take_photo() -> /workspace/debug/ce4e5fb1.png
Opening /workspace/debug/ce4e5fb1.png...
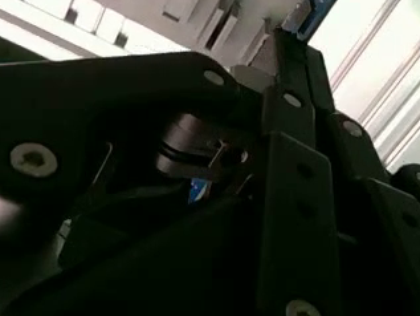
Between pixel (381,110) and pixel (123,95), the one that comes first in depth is pixel (123,95).
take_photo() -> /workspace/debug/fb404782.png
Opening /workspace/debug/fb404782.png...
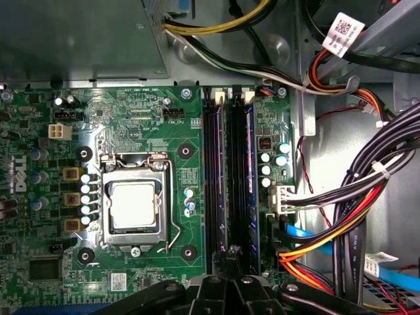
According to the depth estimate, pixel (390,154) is 15 cm from the camera.
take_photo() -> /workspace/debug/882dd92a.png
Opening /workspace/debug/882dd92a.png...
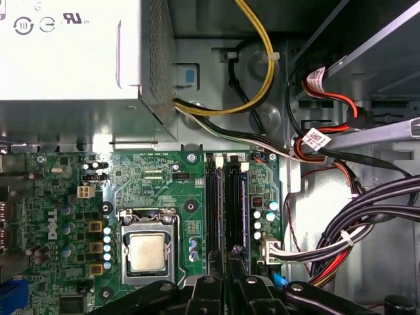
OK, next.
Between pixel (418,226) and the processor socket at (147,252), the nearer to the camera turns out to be the processor socket at (147,252).
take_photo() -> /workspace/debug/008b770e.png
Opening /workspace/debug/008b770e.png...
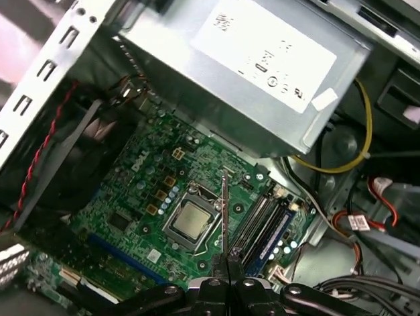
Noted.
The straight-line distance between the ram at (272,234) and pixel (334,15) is 21 cm.
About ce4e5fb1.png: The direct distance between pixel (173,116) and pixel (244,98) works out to 2 cm.
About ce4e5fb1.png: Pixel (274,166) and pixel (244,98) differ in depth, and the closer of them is pixel (274,166).
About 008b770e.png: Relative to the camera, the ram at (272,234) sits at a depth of 29 cm.
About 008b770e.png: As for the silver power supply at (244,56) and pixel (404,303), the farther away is pixel (404,303).
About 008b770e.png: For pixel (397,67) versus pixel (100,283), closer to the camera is pixel (397,67).
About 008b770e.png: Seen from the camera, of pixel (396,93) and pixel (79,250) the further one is pixel (79,250).
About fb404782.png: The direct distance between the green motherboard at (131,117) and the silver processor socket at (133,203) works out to 6 cm.
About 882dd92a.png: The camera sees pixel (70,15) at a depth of 9 cm.
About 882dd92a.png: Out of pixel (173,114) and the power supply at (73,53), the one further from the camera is pixel (173,114).
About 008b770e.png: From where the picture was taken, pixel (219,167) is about 30 cm away.
